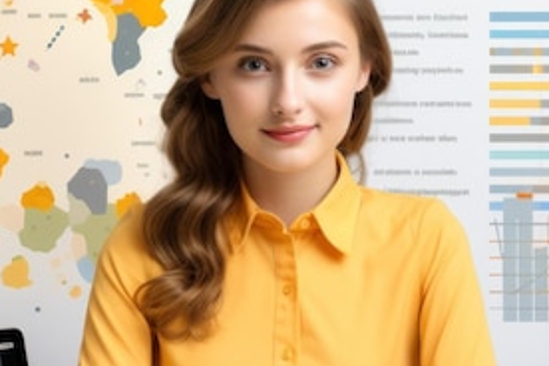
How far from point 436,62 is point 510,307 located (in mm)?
549

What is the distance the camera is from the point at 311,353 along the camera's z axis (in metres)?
2.01

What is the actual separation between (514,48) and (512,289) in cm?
52

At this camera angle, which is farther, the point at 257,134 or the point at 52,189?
the point at 52,189

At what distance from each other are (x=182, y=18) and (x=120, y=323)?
1.28 m

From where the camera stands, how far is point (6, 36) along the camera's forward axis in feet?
10.4

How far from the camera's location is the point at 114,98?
3166mm

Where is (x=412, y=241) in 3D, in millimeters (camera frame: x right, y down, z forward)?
(196, 83, 2082)

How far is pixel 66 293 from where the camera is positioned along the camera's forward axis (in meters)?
3.16

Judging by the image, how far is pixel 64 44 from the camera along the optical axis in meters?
3.16

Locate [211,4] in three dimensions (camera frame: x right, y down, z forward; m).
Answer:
(-0.08, -0.24, 1.99)

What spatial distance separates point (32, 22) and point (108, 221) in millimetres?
458

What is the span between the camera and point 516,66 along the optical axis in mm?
3168

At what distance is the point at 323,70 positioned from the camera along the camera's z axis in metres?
2.00

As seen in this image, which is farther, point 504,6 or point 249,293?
point 504,6

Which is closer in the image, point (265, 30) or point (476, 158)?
point (265, 30)

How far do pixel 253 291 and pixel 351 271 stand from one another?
141 mm

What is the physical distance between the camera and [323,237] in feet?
6.79

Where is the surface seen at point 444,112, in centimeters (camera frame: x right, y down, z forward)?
(37, -15, 317)

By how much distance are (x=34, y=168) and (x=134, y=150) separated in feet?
0.71

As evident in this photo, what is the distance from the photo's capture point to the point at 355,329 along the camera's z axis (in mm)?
2031
